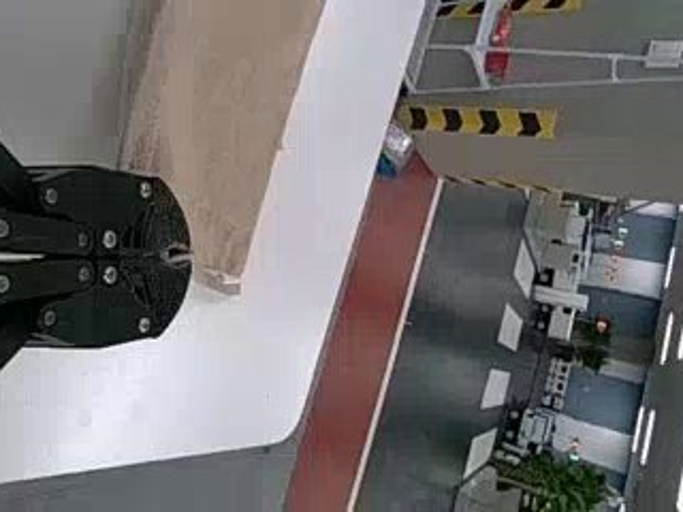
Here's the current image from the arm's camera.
- Which one is closer to the lens, the spot at pixel <592, 97> or the spot at pixel <383, 423>, in this image?
- The spot at pixel <592, 97> sits closer.
- Which one is closer to the lens, the spot at pixel <430, 220> or the spot at pixel <632, 180>, in this image?
- The spot at pixel <632, 180> sits closer.
- Which one is closer to the lens, the spot at pixel <180, 329> or the spot at pixel <613, 310>, in this image?
- The spot at pixel <180, 329> sits closer.
- From where this photo was taken, how far away is the spot at pixel <340, 229>?
- The camera is 0.62 metres from the spot at pixel <340, 229>.
- How far is the spot at pixel <632, 180> from the spot at pixel <383, 423>?
- They're about 2.16 metres apart.
- Quick check: how far is the spot at pixel <340, 229> from the spot at pixel <180, 329>?
- Close to 0.27 metres.
- I'm wondering how far the spot at pixel <613, 310> is from the spot at pixel <592, 97>.
- Best guess: 12.24 metres.
